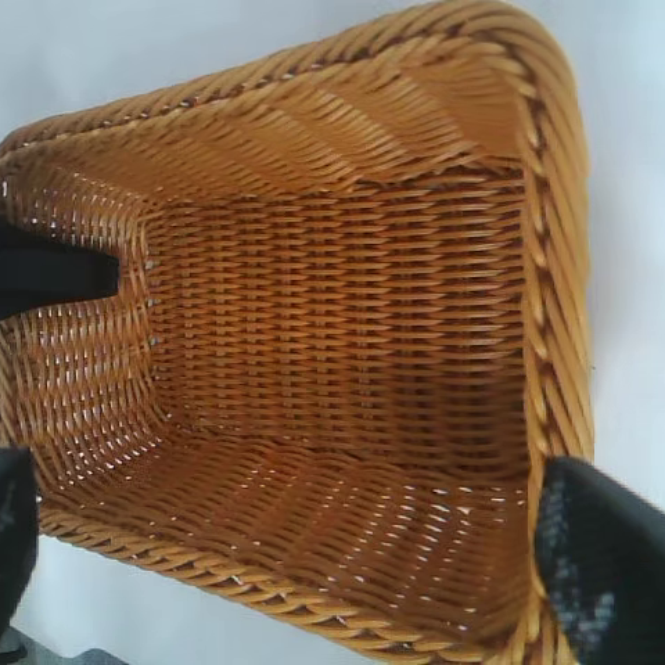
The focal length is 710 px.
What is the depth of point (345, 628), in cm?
22.5
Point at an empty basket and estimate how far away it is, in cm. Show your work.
Location: (258, 85)
Endpoints: (281, 51), (294, 625)
Apparent size = sqrt((294 - 281)^2 + (625 - 51)^2) = 574 px
Actual size: about 18.7 cm
Depth = focal length * actual size / apparent size = 710 * 18.7 / 574 = 23.1 cm
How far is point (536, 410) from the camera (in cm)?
17.7
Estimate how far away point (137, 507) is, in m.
0.320
